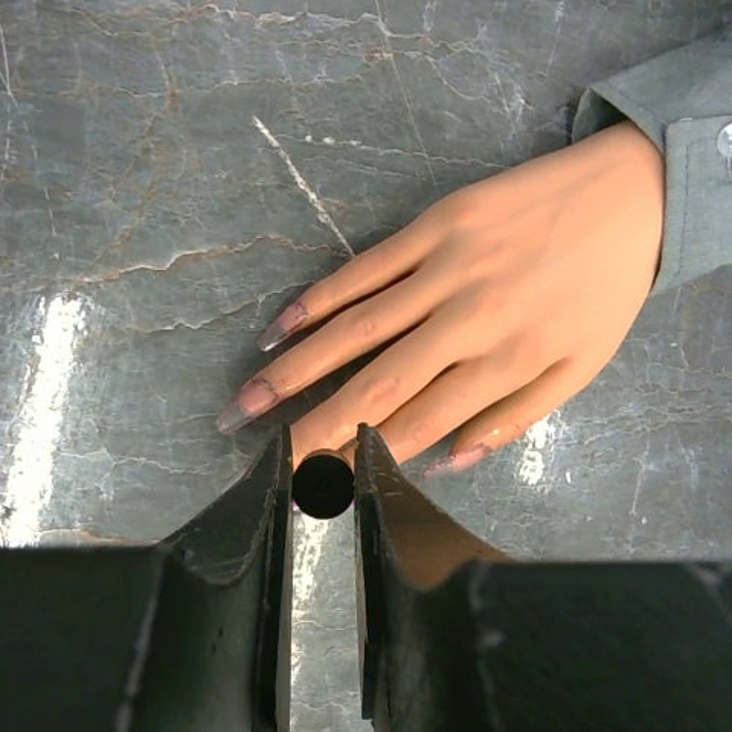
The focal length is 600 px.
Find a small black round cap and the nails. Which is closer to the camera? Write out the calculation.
Small black round cap: pixel (324, 485), depth ~ 15.5 cm
Nails: pixel (247, 406), depth ~ 19.9 cm
Comparison: 15.5 < 19.9
Closer: small black round cap
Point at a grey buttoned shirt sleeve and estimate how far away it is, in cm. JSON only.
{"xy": [731, 153], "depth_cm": 19.7}
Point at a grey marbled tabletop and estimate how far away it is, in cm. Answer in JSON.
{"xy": [69, 183], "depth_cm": 19.0}
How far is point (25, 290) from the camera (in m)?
0.19
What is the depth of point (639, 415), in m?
0.25
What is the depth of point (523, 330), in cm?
19.8
